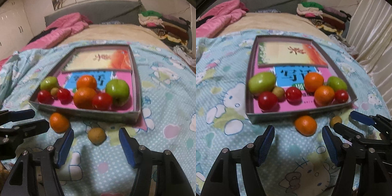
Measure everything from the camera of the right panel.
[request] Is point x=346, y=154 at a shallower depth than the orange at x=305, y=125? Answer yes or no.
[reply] yes
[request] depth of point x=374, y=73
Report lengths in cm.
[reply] 98 cm.
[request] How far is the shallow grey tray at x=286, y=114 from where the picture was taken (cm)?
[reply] The depth is 13 cm.
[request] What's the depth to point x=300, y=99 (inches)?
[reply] Its depth is about 7 in.
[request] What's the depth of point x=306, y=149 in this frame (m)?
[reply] It's 0.13 m away.
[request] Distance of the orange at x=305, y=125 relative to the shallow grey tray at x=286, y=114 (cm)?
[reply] roughly 3 cm
